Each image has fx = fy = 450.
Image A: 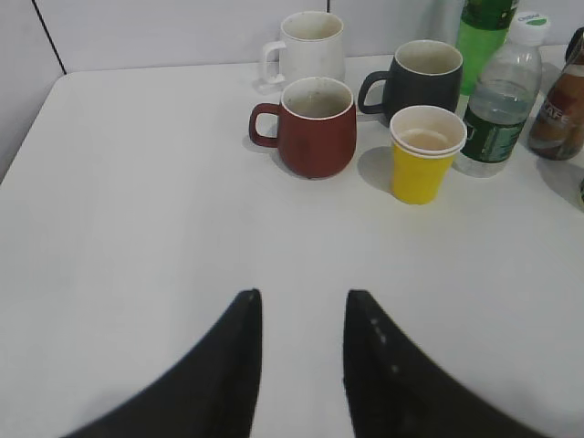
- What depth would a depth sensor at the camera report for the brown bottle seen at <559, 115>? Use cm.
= 48.4
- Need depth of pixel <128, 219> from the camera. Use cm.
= 46.6
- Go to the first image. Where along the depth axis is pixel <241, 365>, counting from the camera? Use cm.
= 8.8
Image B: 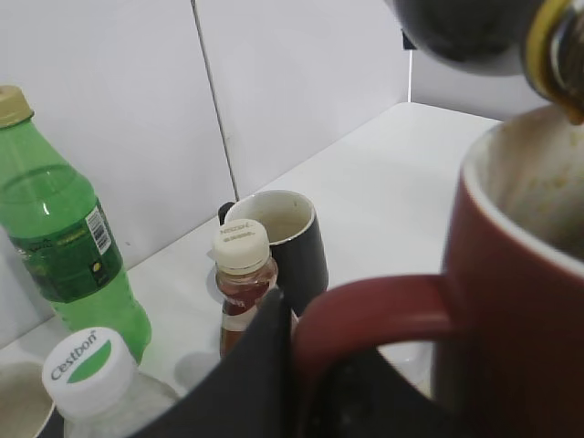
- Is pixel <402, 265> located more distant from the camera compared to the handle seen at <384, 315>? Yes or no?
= yes
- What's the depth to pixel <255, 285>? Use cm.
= 26.3
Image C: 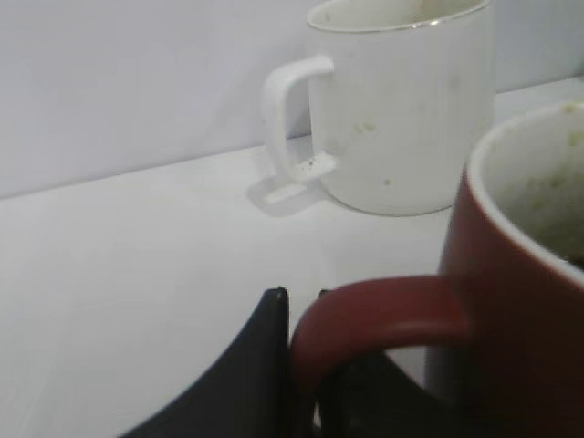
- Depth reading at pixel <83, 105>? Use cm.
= 26.8
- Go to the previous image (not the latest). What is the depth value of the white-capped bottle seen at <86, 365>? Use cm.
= 17.9
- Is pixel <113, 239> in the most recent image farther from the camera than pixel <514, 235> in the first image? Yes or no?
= no
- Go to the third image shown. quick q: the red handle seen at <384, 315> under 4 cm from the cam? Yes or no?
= no
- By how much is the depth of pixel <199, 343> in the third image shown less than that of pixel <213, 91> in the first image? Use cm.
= 46.4
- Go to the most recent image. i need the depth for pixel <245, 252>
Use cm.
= 20.5
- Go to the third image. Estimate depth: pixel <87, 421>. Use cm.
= 14.5
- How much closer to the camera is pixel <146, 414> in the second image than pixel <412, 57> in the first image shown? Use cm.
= 34.9
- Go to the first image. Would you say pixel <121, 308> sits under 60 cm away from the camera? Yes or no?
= yes
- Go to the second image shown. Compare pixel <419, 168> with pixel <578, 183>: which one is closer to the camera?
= pixel <578, 183>
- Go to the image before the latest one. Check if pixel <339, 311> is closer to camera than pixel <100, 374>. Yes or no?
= yes
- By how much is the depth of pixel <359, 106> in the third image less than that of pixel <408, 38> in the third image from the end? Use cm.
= 48.7
